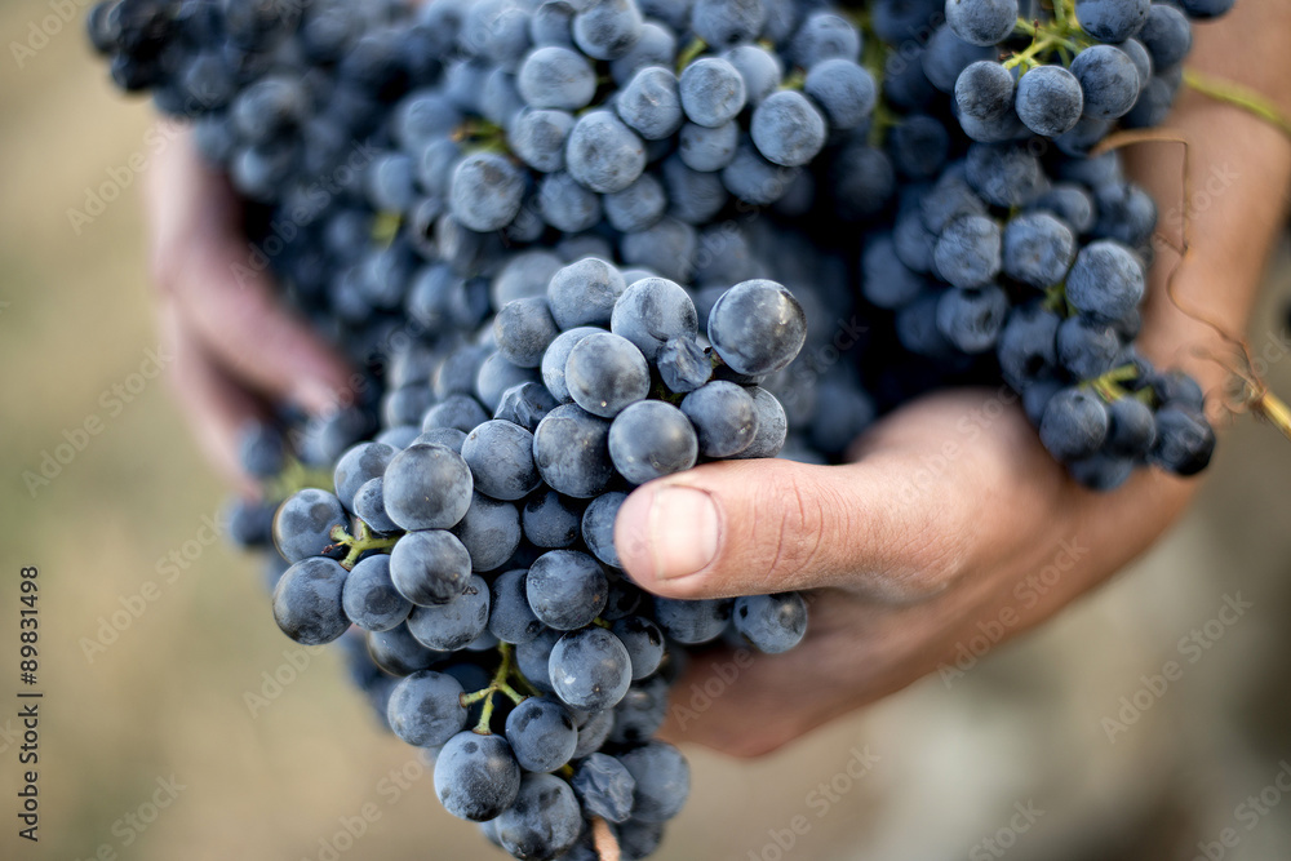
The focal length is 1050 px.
camera depth of the surface at column 674, row 203 - 0.19 m.
camera depth of the green stem near column 496, row 687 - 0.17 m.
camera depth of the single round grape near column 757, row 327 - 0.15 m.
camera depth of the surface at column 642, row 303 - 0.16 m.
camera depth of the surface at column 830, row 110 - 0.19 m.
camera depth of the surface at column 660, row 151 - 0.19 m.
